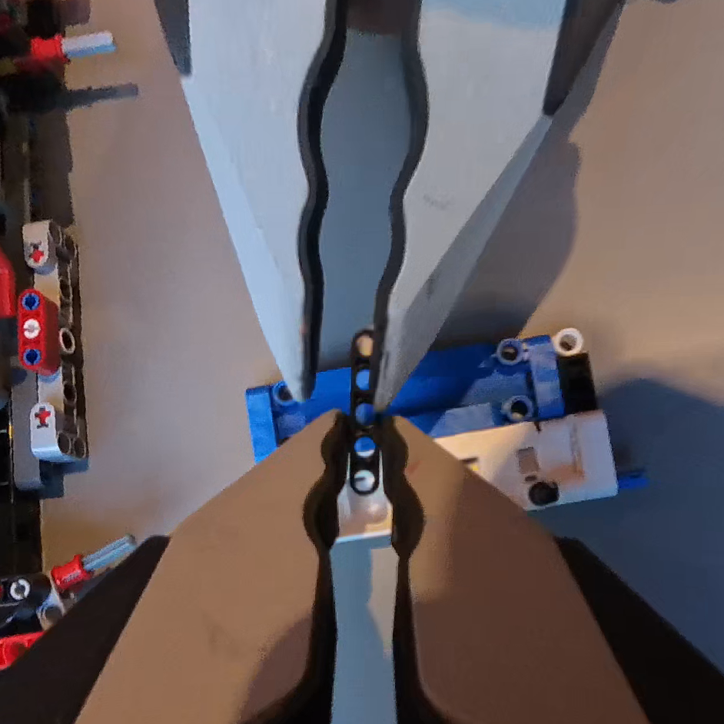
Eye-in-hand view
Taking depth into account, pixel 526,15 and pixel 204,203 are 12.3 centimeters apart.
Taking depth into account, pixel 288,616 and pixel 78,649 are 2.6 centimeters apart.
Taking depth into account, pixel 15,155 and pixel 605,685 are 21.8 centimeters apart.
